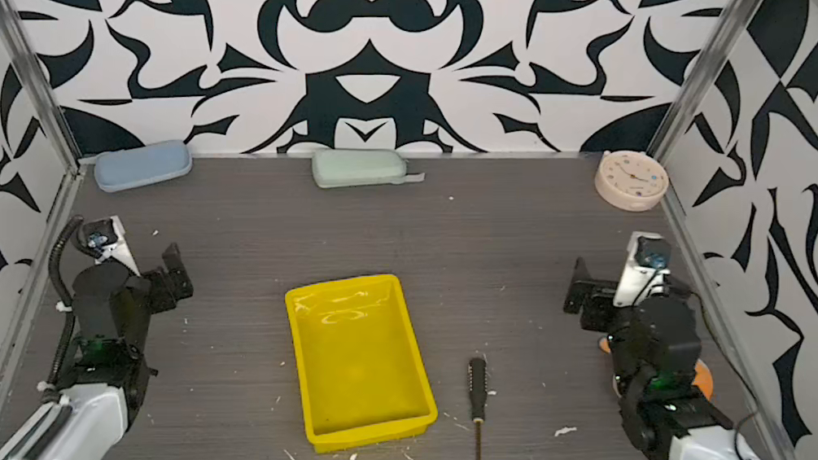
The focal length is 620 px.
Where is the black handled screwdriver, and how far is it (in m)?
(476, 374), 0.923 m
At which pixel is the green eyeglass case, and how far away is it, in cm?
(330, 169), 117.1 cm
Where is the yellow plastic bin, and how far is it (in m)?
(361, 378), 0.930 m
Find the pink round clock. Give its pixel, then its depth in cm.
(630, 180), 116.5 cm
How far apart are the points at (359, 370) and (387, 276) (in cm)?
15.2
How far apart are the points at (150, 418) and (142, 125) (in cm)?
58.9
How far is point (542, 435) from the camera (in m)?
0.883
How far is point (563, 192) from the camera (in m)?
1.182
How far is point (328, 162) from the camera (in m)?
1.185
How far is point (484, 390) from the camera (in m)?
0.904
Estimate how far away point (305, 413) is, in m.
0.828
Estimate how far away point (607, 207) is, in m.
1.163
